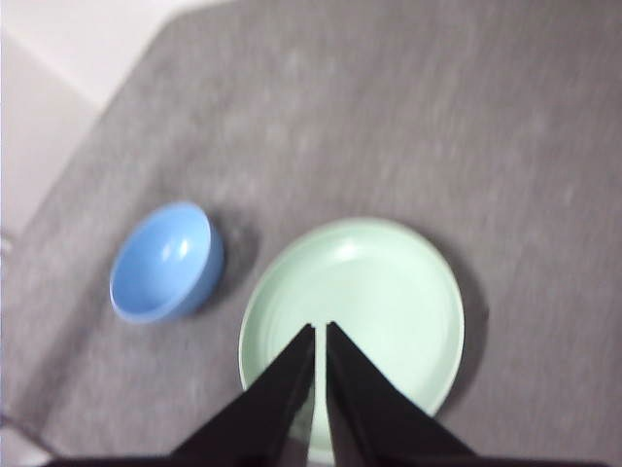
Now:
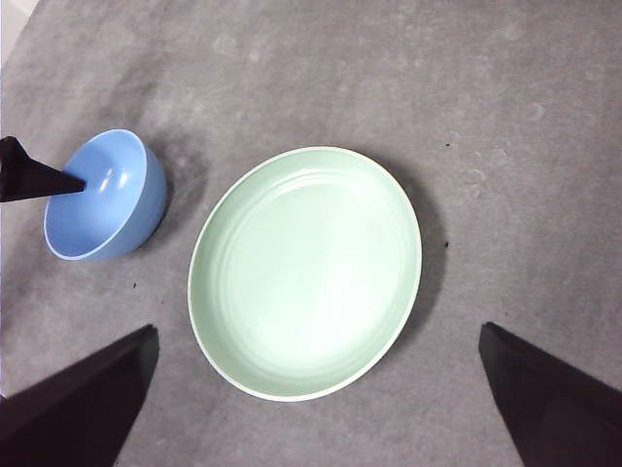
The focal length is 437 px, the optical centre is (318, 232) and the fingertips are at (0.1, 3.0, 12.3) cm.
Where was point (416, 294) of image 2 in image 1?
[460, 358]
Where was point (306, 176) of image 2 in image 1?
[350, 249]
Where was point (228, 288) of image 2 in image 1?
[276, 351]
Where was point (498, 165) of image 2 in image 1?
[532, 242]
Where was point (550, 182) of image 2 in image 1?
[584, 258]
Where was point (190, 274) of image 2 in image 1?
[240, 337]
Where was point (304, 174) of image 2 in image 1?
[349, 247]
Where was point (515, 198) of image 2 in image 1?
[551, 272]
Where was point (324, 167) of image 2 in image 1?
[367, 242]
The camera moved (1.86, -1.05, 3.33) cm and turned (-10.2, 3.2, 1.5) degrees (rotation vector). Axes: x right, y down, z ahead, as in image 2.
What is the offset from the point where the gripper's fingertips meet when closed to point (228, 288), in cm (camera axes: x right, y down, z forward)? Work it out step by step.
Same point in image 1: (276, 351)
Lens distortion: small
With the camera's turn undone = (276, 351) rotated by (10.2, -3.2, -1.5) degrees = (255, 272)
Parallax in x = 255 − 228 = 27 px
Pixels from centre = 255 − 318 = -63 px
Depth = (focal length × move right − pixels from centre × move ahead) / parallax = (437 × 1.86 − (-63) × 3.33) / 27 = (812.82 − (-209.79)) / 27 = 1022.61 / 27 = 37.9 cm
Right of the camera = (x − centre x) × depth / focal length = (228 − 318) × 37.9 / 437 = -7.8 cm
Down from the camera = (y − centre y) × depth / focal length = (288 − 232) × 37.9 / 437 = 4.9 cm
Offset = (right, down, depth) − fingertips = (-7.8, 4.9, 37.9) − (0.1, 3.0, 12.3) = (-7.9, 1.9, 25.6) cm
Between the fingers? no
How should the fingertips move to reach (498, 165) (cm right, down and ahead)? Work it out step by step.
Same point in image 1: (532, 242)
Lens distortion: small
With the camera's turn undone = (532, 242) rotated by (10.2, -3.2, -1.5) degrees = (504, 159)
Parallax in x = 504 − 498 = 6 px, too small to triangulate
Depth by eye ≈ 32.3 cm
Right of the camera = (x − centre x) × depth / focal length = (498 − 318) × 32.3 / 437 = 13.3 cm
Down from the camera = (y − centre y) × depth / focal length = (165 − 232) × 32.3 / 437 = -5.0 cm
Offset = (right, down, depth) − fingertips = (13.3, -5.0, 32.3) − (0.1, 3.0, 12.3) = (13.2, -8.0, 20.0) cm
Between the fingers? no
